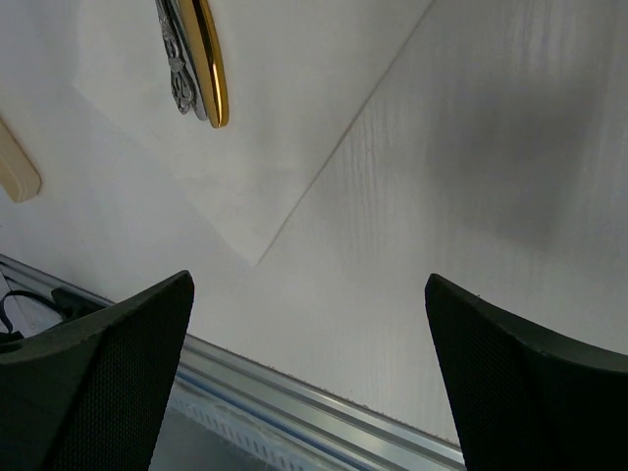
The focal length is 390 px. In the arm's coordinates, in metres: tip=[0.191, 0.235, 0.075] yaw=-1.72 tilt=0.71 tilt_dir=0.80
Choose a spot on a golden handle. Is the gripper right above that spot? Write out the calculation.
Golden handle: at (197, 19)
Spot straight below the gripper: (380, 224)
Error right in the image ≈ -0.110 m
Error up in the image ≈ 0.093 m
Image right, in the arm's axes = (cos(yaw), sin(yaw)) = (cos(-1.72), sin(-1.72)) = (-0.149, -0.989)
Image up, in the arm's axes = (-sin(yaw), cos(yaw)) = (0.989, -0.149)
Move = error right * image right + error up * image up = -0.110 * (-0.149, -0.989) + 0.093 * (0.989, -0.149) = (0.108, 0.095) m
New position = tip + move = (0.191, 0.235) + (0.108, 0.095) = (0.299, 0.330) m
Distance to move = sqrt(0.108^2 + 0.095^2) = 0.144 m
Lined up (within 0.02 m)? 0.144 >= 0.02, so no
